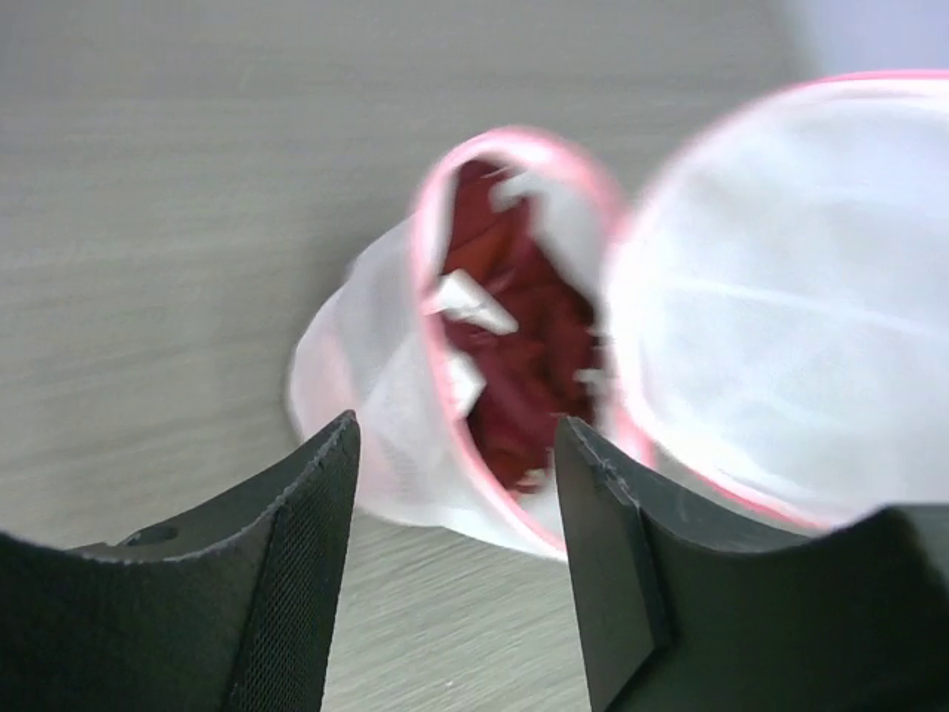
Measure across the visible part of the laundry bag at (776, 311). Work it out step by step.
Actual size ~ 14.7 cm
Edges: (776, 95), (776, 516)
Size in the image = 516 - 95 = 421 px
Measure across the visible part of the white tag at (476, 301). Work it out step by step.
Actual size ~ 3.7 cm
Edges: (439, 287), (511, 315)
Size in the image = sqrt((511 - 439)**2 + (315 - 287)**2) = 77 px
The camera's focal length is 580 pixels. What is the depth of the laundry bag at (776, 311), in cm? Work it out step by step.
Depth = focal length * actual size / size in the image = 580 * 14.7 / 421 = 20.3 cm
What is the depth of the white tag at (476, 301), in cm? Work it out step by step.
Depth = focal length * actual size / size in the image = 580 * 3.7 / 77 = 27.9 cm
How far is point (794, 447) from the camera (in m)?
0.216
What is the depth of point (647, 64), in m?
0.511
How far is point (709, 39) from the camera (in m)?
0.557
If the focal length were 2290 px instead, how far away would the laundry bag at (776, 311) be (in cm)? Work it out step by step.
Depth = focal length * actual size / size in the image = 2290 * 14.7 / 421 = 80.0 cm
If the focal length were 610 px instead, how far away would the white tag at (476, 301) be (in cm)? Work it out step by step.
Depth = focal length * actual size / size in the image = 610 * 3.7 / 77 = 29.3 cm
